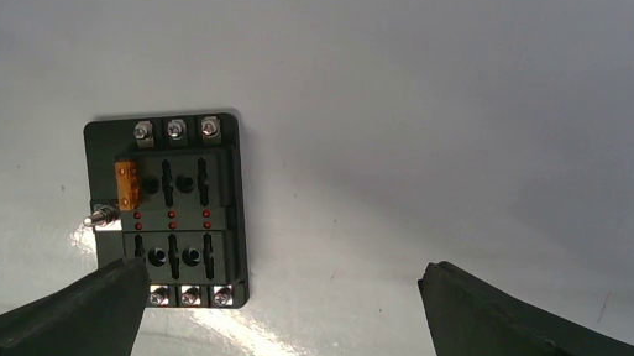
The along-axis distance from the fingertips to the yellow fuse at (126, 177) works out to 0.051 m.
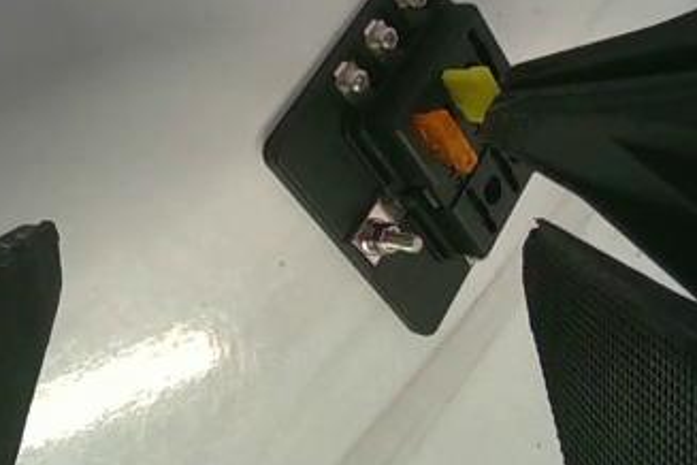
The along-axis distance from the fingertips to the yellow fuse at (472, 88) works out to 0.064 m.
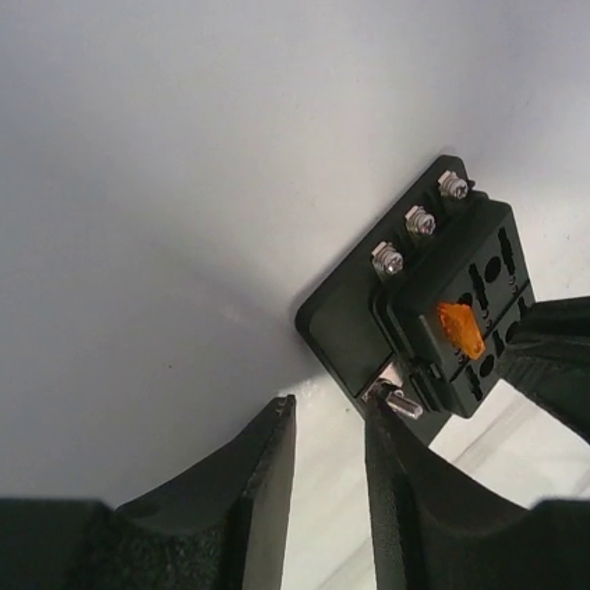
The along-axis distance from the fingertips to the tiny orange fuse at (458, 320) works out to 0.014 m.
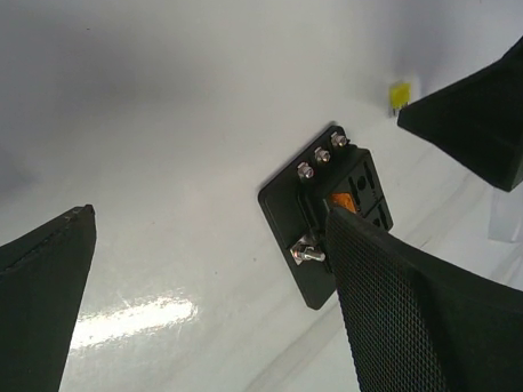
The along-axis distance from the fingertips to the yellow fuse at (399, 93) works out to 0.138 m.
